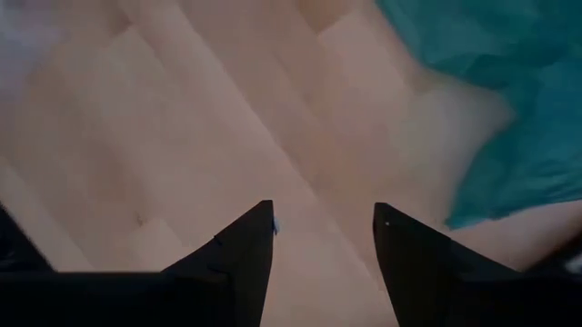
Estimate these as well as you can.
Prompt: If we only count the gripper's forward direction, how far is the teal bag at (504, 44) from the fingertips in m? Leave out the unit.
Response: 0.156

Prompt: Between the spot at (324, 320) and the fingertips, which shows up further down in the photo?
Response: the spot at (324, 320)

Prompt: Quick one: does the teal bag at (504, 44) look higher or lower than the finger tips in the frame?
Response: higher

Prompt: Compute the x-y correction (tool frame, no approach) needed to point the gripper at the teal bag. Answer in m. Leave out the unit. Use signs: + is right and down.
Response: (0.151, -0.065)

